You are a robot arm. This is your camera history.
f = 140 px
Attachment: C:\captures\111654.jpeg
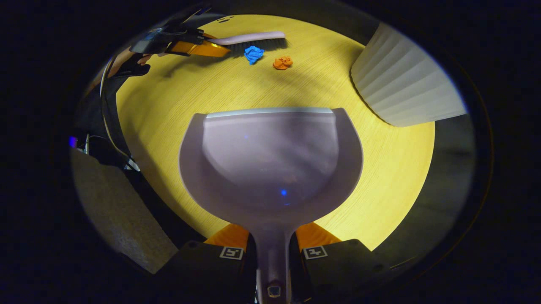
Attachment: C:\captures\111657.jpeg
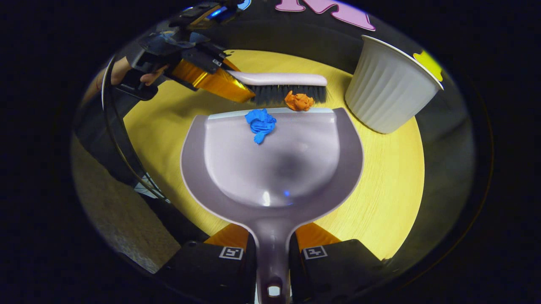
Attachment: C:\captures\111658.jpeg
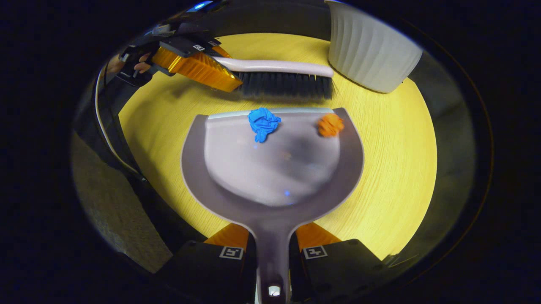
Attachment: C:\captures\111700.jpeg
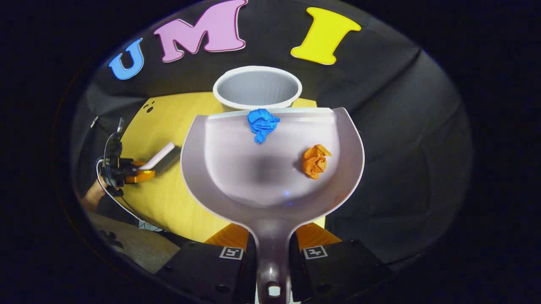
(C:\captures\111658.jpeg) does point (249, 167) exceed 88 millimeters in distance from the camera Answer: Yep.
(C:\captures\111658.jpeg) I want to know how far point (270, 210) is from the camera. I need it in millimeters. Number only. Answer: 145
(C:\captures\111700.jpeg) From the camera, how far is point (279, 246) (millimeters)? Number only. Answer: 85
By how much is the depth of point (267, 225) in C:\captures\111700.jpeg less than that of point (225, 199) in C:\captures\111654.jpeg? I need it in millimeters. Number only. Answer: 41
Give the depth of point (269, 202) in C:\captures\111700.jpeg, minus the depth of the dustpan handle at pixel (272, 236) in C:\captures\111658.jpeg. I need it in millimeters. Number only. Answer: 55
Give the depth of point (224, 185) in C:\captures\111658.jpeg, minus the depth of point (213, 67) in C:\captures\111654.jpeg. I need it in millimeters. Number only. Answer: -36
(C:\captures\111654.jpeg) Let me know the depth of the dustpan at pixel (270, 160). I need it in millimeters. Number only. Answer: 174
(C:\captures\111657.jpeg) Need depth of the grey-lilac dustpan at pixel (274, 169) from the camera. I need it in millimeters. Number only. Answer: 168
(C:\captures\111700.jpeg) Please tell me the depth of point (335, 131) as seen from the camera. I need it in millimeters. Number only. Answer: 172
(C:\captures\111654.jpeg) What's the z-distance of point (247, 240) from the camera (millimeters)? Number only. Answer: 87
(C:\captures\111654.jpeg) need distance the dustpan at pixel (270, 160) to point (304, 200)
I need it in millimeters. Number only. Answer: 72
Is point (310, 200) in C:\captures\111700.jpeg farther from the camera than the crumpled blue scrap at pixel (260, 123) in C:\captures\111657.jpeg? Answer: Nope.
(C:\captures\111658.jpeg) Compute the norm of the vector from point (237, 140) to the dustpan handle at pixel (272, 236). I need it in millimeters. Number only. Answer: 148
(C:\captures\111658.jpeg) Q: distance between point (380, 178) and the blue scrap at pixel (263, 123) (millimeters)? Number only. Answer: 211
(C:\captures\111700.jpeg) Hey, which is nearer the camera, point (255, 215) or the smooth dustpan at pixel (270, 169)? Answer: point (255, 215)
